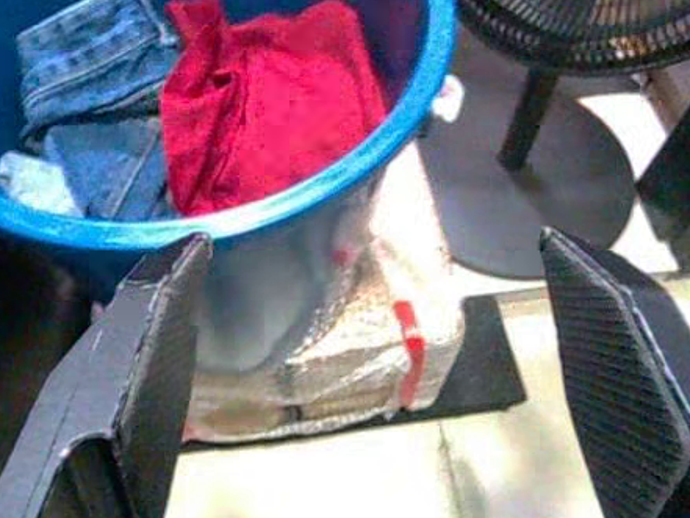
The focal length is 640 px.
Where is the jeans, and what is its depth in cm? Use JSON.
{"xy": [99, 58], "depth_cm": 44.0}
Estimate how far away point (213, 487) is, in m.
0.718
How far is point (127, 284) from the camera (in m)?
0.091
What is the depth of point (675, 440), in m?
0.069
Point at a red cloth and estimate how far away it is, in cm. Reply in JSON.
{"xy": [269, 96], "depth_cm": 43.0}
